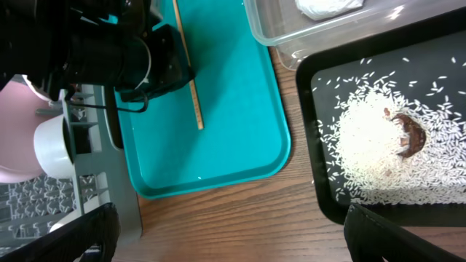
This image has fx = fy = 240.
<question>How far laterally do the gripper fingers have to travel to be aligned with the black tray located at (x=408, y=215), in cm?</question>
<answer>18.4 right</answer>
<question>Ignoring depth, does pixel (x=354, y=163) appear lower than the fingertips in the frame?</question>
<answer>no</answer>
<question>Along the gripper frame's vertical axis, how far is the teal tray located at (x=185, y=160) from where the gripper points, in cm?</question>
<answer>13.7 down</answer>
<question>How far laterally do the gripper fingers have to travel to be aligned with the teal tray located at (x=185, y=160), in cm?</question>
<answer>7.7 left</answer>
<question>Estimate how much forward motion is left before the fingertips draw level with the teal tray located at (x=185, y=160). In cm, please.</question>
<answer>26.3</answer>
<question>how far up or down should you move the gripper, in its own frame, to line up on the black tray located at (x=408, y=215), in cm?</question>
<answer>11.0 down</answer>
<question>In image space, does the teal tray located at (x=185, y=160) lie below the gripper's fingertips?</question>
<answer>no</answer>
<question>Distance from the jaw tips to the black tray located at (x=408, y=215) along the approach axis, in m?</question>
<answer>0.114</answer>
